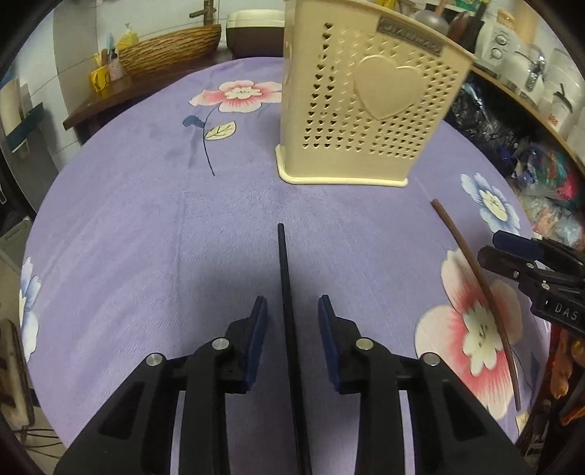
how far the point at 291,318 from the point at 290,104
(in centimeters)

13.7

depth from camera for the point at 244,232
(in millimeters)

154

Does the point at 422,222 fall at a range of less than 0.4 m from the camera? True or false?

true

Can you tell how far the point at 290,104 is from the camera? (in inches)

5.1

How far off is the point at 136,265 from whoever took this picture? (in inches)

5.1

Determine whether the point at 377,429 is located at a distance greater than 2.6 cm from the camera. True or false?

true

